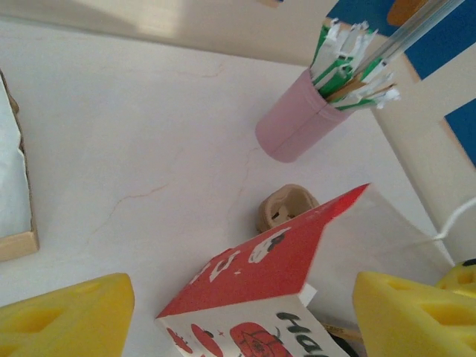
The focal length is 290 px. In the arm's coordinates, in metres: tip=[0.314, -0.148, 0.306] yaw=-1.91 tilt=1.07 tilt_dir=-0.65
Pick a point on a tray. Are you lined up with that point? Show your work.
Tray: at (18, 242)
Going straight down, the gripper lands at: (115, 333)
Error right in the picture ~ -0.107 m
Error up in the picture ~ 0.072 m
Picture right, in the arm's axes = (cos(yaw), sin(yaw)) = (cos(-1.91), sin(-1.91)) = (-0.333, -0.943)
Picture up, in the arm's axes = (-sin(yaw), cos(yaw)) = (0.943, -0.333)
Move = error right * picture right + error up * picture up = -0.107 * (-0.333, -0.943) + 0.072 * (0.943, -0.333) = (0.104, 0.077) m
Target = tip + move = (0.314, -0.148) + (0.104, 0.077) = (0.418, -0.071) m
Distance to move = sqrt(0.104**2 + 0.077**2) = 0.129 m
Lined up (within 0.02 m)? 0.129 >= 0.02, so no
